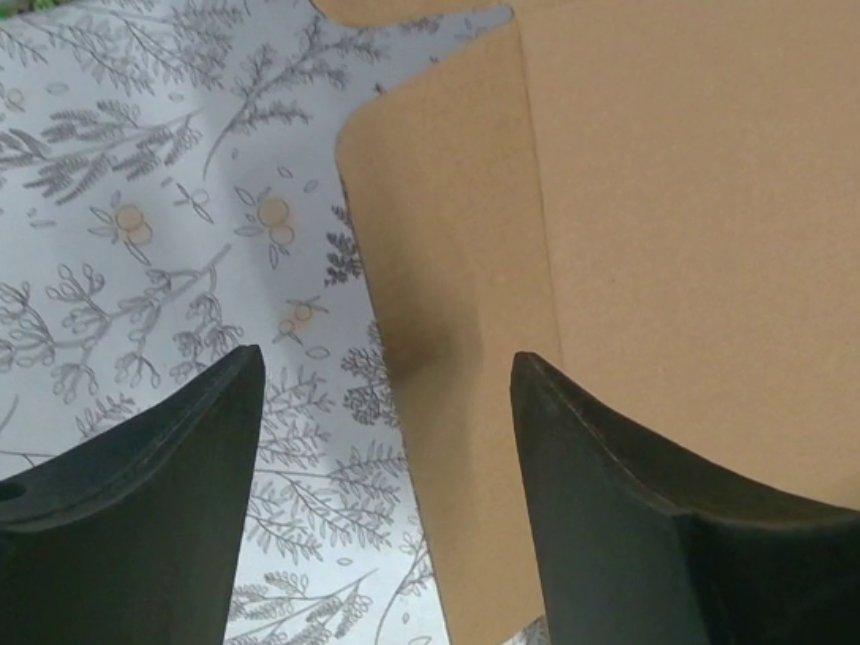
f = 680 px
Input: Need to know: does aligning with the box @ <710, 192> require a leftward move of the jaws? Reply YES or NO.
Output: NO.
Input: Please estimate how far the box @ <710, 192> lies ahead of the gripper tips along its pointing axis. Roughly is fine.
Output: About 5 cm.
